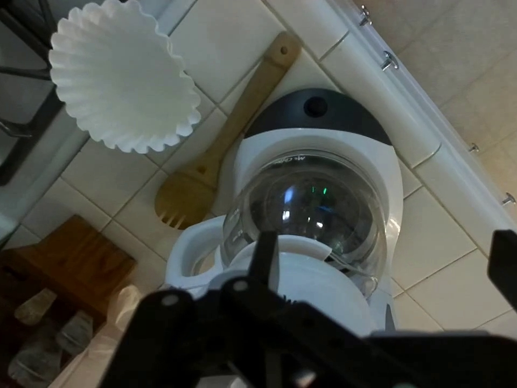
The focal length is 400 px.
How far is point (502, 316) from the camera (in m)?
0.54
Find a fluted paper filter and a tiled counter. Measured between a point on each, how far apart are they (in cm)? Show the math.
Fluted paper filter: pixel (124, 80), depth: about 38.4 cm
Tiled counter: pixel (440, 237), depth: about 48.7 cm
Offset across the image: about 37.7 cm
Depth offset = 48.7 - 38.4 = 10.3 cm
Distance = sqrt(offset across the image^2 + depth offset^2) = sqrt(37.7^2 + 10.3^2) = 39.1 cm
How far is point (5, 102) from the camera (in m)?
0.48
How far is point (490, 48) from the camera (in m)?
1.27
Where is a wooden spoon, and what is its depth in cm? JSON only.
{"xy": [226, 134], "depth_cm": 44.6}
